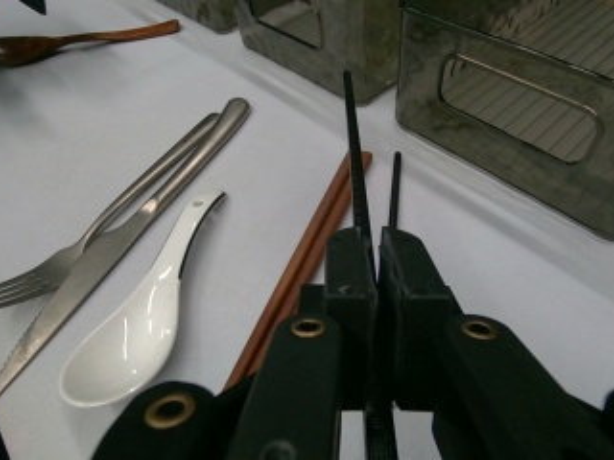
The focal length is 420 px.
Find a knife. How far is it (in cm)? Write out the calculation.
Position in the image: (112, 244)
Edge pixels: (0, 371), (241, 100)
Size in pixels = sqrt((241 - 0)**2 + (371 - 100)**2) = 363 px
Actual size ~ 21.1 cm
Distance from the camera = focal length * actual size / size in pixels = 420 * 21.1 / 363 = 24.4 cm
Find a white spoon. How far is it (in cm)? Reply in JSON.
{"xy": [119, 355], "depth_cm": 18.1}
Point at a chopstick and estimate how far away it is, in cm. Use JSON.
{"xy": [332, 207], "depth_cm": 23.5}
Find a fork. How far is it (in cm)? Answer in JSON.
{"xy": [39, 282], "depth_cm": 21.8}
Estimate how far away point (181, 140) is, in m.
0.285
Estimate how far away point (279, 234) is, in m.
0.229
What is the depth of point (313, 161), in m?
0.262
